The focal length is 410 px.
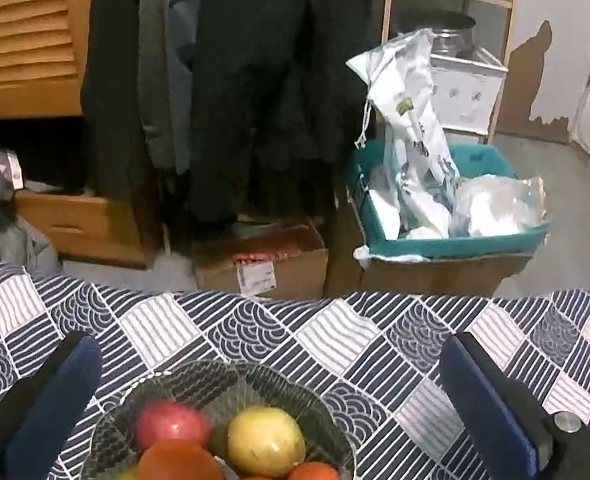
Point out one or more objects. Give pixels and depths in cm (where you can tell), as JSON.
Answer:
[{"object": "blue-and-white patterned tablecloth", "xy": [405, 339], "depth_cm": 45.9}, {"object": "cardboard box", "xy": [265, 266], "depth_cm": 83.0}, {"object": "glass bowl", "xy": [319, 412]}]

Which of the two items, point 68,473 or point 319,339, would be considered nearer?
point 68,473

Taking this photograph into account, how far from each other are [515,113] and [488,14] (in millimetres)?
869

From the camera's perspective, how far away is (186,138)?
610 mm

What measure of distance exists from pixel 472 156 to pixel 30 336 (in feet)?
2.90

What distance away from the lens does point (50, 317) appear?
438 millimetres

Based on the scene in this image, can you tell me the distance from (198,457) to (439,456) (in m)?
0.24

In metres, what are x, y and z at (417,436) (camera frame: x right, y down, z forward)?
(0.127, 0.202, 0.374)

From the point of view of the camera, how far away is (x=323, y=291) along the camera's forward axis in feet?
3.02

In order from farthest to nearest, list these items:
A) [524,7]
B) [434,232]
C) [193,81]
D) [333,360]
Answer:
[524,7] > [434,232] > [193,81] > [333,360]

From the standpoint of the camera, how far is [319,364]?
436 mm

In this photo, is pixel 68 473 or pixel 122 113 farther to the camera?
pixel 122 113

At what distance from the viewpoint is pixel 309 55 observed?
23.73 inches

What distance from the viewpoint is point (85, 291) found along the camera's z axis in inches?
17.97

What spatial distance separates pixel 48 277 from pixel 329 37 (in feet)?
1.77

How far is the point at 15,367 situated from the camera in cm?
39.0

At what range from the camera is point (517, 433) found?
0.228ft

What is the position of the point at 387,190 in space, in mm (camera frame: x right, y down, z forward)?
(166, -87, 716)
